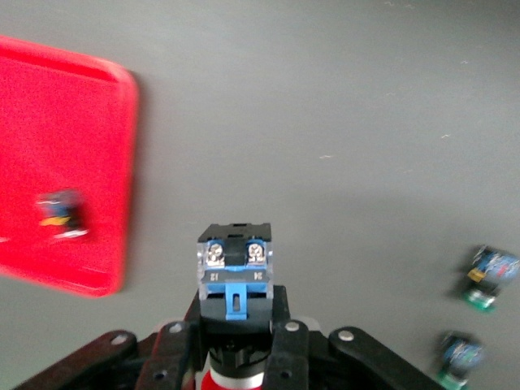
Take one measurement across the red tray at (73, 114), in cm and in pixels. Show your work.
Real size ≈ 33.7 cm
Edges: (69, 51), (69, 292)
Size in pixels = 292 - 51 = 241 px
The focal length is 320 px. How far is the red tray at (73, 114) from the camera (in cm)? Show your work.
Depth = focal length · real size / size in pixels = 320 · 33.7 / 241 = 44.7 cm
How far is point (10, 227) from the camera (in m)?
0.479
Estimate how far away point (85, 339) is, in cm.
51.9
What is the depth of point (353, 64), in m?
0.365
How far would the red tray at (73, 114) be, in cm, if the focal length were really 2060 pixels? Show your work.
Depth = focal length · real size / size in pixels = 2060 · 33.7 / 241 = 288.1 cm
